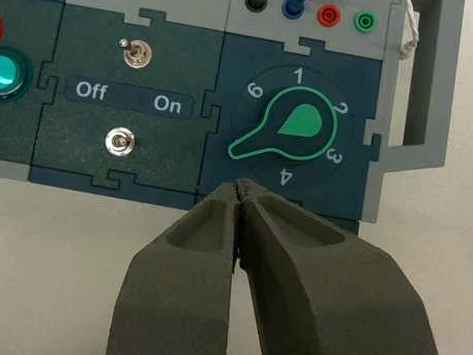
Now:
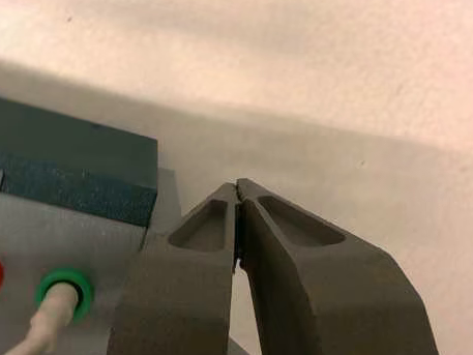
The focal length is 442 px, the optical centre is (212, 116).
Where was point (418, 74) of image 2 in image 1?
out of view
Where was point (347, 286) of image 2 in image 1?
on the gripper
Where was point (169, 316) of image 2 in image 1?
on the gripper
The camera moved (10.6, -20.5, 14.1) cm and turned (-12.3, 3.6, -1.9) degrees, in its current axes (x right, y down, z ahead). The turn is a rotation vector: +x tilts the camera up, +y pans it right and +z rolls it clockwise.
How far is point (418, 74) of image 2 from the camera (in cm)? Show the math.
In image 1: out of view, so can't triangulate
Depth ~ 19.9 cm
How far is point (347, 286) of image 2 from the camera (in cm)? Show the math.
In image 1: it moves with the camera, so can't triangulate
Depth ~ 7.4 cm
